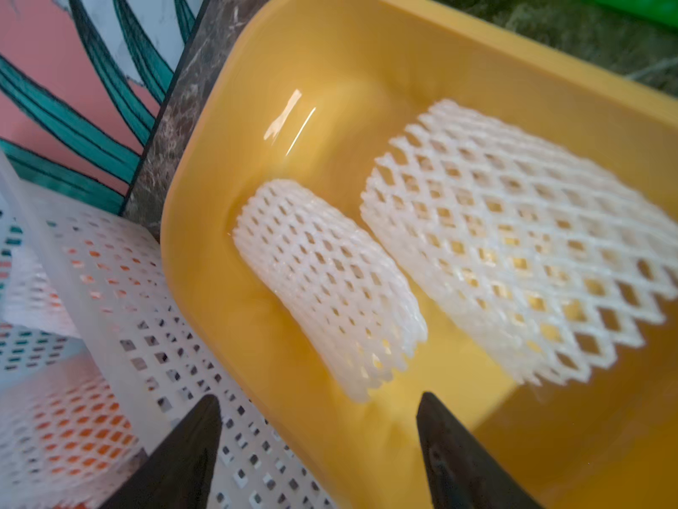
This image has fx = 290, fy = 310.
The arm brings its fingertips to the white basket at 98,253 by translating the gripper 12.9 cm to the left, 0.8 cm up and 8.8 cm forward.
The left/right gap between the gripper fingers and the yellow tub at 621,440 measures 13.3 cm to the right.
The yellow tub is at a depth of 12.3 cm.
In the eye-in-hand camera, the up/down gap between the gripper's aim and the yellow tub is 3.8 cm down.
